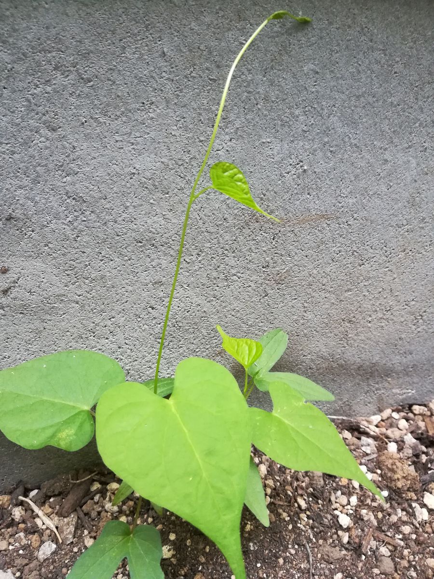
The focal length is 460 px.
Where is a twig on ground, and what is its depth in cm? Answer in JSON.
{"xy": [42, 516], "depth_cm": 23.4}
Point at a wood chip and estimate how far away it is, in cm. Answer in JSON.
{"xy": [75, 497], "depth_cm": 24.2}
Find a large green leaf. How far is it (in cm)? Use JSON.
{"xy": [303, 437], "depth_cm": 17.7}
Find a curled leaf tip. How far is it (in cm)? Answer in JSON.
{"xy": [291, 15], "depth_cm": 19.4}
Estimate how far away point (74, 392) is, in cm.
18.6
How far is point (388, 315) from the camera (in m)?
0.287
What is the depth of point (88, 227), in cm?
20.7
